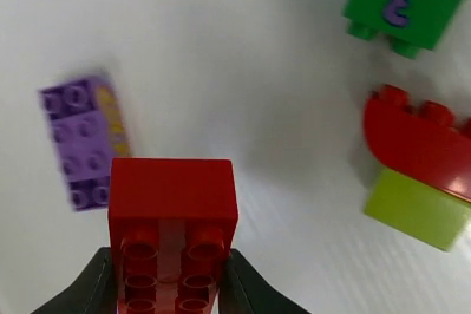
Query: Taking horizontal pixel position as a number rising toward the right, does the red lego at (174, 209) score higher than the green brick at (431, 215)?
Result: no
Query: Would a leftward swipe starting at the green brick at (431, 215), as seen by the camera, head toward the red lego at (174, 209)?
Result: yes
